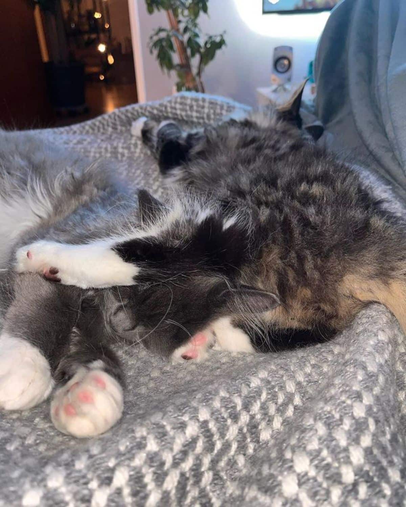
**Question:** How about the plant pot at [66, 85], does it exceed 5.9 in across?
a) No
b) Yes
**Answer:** b

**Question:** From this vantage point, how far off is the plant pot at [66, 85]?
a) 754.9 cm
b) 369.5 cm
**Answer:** b

